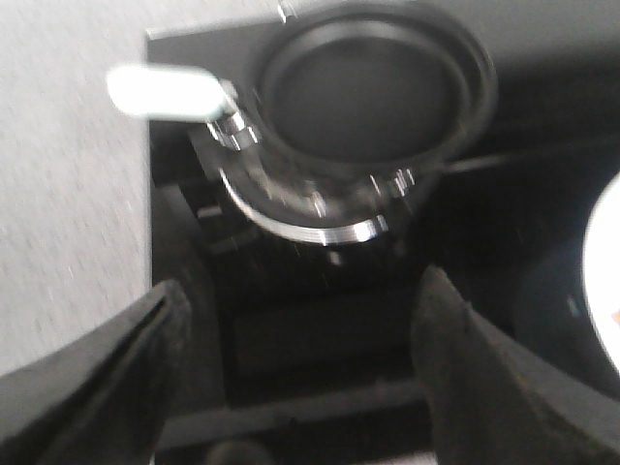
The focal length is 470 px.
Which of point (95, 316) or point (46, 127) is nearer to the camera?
point (95, 316)

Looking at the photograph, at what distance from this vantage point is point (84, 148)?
1.335 ft

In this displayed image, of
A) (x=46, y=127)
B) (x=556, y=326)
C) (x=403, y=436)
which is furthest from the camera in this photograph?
(x=46, y=127)

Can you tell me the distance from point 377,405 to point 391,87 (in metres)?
0.212

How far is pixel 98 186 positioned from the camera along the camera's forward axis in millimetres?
388

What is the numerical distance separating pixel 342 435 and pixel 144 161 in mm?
261

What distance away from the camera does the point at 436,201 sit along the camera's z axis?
36.4 centimetres

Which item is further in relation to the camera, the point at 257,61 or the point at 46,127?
the point at 46,127

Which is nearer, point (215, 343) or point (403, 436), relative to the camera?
point (403, 436)

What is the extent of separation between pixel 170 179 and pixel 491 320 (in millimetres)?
262

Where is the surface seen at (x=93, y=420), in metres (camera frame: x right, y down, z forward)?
(-0.032, 0.031, 0.071)

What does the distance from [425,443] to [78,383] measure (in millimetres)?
266

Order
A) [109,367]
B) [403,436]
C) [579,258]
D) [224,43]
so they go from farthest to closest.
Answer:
[224,43] → [579,258] → [403,436] → [109,367]

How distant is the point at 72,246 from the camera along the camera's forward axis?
1.190ft

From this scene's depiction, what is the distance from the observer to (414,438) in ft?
0.945

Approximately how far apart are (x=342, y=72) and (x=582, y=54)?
0.231 meters

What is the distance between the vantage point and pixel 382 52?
353 mm

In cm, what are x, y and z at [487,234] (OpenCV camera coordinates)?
(12.9, 1.8, 34.9)

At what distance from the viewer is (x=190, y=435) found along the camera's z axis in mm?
294

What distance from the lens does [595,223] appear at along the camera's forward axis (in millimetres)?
285

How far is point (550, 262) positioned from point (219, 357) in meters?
0.238

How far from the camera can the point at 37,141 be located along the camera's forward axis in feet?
1.353

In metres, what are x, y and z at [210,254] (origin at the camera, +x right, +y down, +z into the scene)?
(-0.074, 0.032, 0.352)
